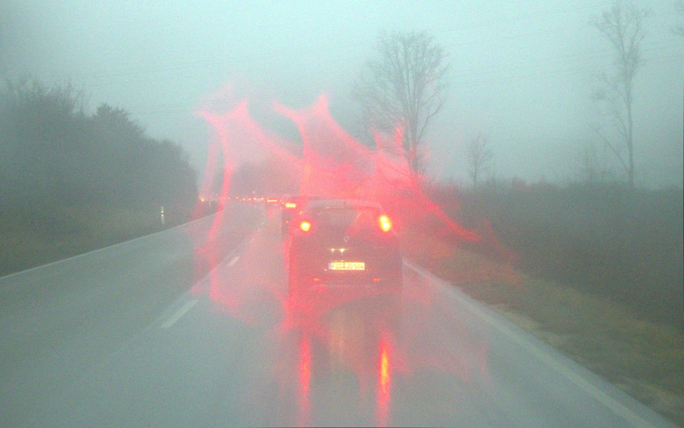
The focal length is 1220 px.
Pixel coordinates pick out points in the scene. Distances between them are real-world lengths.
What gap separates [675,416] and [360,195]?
840 cm

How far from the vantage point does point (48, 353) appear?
1158 centimetres

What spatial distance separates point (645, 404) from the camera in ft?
31.0

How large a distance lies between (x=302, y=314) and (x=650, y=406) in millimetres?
8121

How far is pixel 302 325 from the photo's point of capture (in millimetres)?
16642

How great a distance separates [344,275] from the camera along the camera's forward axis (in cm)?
1676

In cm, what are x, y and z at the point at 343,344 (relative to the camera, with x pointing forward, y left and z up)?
(1673, -6, -183)

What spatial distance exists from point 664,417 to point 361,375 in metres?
8.59

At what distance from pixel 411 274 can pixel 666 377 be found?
6.66m

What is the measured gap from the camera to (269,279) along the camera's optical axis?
16.7 metres

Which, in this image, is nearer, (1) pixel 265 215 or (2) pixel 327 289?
(2) pixel 327 289

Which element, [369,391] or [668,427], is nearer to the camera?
[668,427]

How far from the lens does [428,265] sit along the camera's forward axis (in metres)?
16.8

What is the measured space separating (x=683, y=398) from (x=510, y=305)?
759 centimetres

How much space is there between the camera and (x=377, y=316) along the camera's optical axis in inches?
656

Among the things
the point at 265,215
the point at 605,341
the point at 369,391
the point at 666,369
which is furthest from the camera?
the point at 265,215

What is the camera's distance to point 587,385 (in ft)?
32.9

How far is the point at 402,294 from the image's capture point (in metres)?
16.7

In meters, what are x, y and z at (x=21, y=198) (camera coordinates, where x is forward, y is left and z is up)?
(39.96, 10.42, 0.35)

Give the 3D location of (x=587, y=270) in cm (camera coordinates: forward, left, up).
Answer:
(3138, -637, -154)

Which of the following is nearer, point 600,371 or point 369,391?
point 600,371

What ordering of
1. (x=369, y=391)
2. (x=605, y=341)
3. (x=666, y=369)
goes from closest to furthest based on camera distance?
(x=666, y=369) < (x=605, y=341) < (x=369, y=391)

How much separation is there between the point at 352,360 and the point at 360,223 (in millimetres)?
1878
